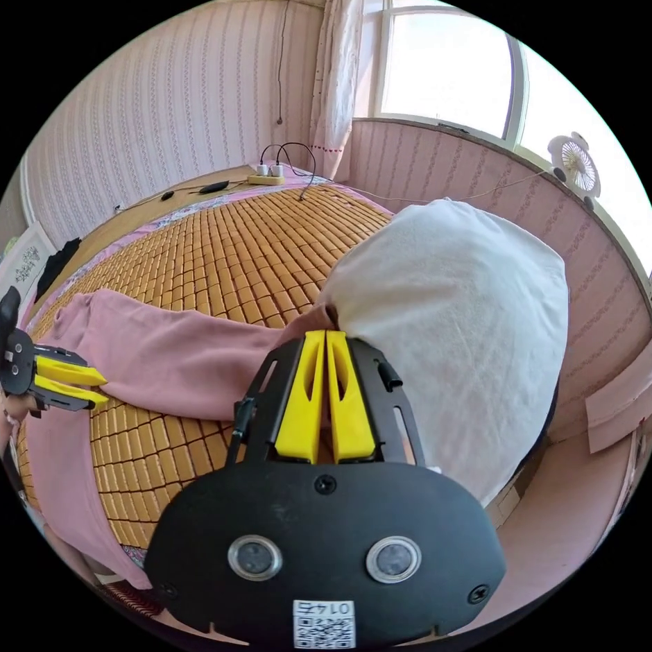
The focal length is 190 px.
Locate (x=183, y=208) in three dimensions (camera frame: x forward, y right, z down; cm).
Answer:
(73.0, -72.3, -60.4)

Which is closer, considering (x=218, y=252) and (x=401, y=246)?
(x=401, y=246)

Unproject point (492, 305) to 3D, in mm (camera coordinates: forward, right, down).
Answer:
(119, 129, -17)

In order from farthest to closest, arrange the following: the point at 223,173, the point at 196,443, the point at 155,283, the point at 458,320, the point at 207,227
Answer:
the point at 223,173 → the point at 207,227 → the point at 155,283 → the point at 196,443 → the point at 458,320

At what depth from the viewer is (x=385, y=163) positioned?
3.955 feet

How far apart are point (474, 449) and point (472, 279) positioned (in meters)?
0.130

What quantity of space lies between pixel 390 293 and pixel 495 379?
0.356 feet

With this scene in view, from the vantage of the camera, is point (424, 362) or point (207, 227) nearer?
point (424, 362)

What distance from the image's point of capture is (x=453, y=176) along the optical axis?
2.706ft

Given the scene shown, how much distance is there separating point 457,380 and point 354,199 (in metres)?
0.867

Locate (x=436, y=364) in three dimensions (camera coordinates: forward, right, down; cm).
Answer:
(12.7, 8.1, 2.8)

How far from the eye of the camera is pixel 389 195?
1351mm

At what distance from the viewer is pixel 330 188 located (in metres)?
0.837

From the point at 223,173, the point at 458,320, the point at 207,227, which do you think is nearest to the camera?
the point at 458,320

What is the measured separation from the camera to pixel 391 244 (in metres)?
0.179

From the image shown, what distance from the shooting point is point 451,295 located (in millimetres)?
136

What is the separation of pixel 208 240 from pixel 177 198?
85.0 centimetres

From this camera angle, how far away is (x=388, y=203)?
1.396 m

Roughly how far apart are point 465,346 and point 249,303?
0.361 m

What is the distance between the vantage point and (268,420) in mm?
66

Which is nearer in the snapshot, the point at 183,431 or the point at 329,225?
the point at 183,431

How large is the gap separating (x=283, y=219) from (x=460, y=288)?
61.8cm

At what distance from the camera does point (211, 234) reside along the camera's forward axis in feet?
1.785
